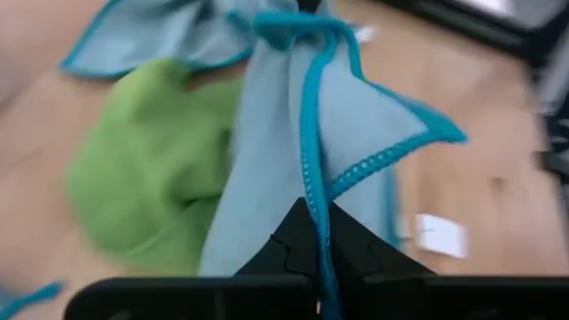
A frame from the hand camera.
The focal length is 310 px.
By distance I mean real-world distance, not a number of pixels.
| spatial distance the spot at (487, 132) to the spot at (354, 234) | 40.9 centimeters |
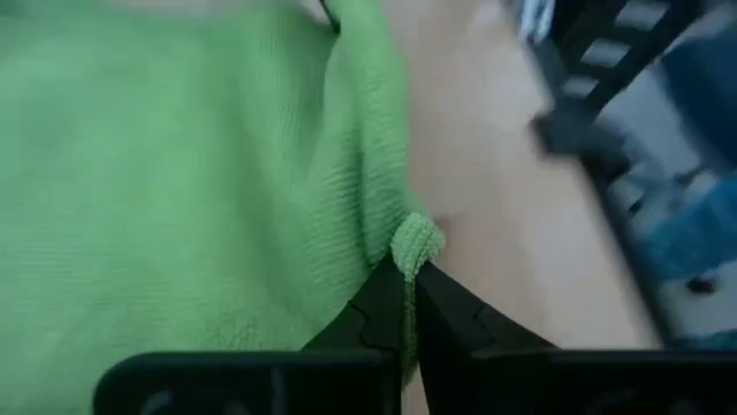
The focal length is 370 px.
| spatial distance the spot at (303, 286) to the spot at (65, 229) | 7.8 centimeters |
